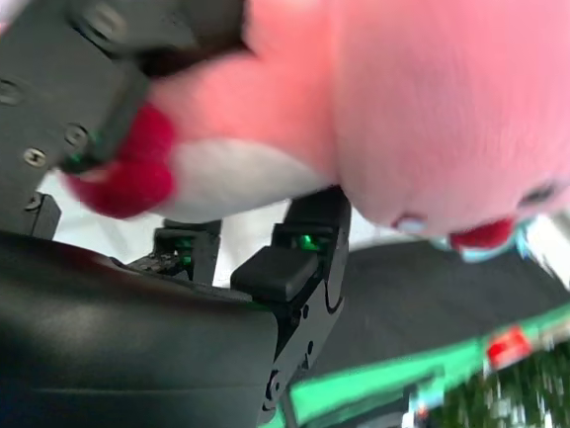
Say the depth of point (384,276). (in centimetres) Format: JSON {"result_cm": 82.6}
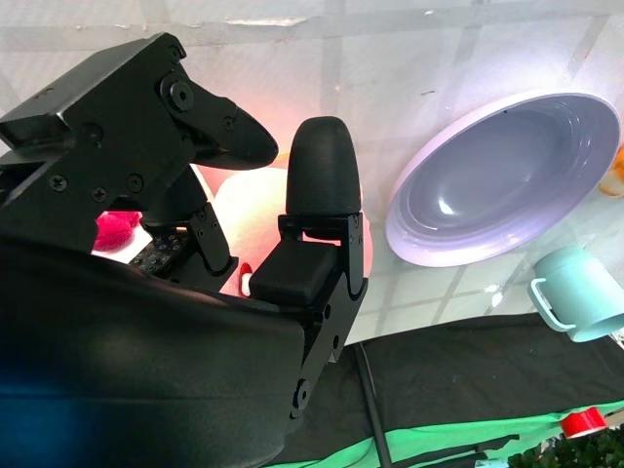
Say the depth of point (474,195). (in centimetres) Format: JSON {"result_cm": 34.8}
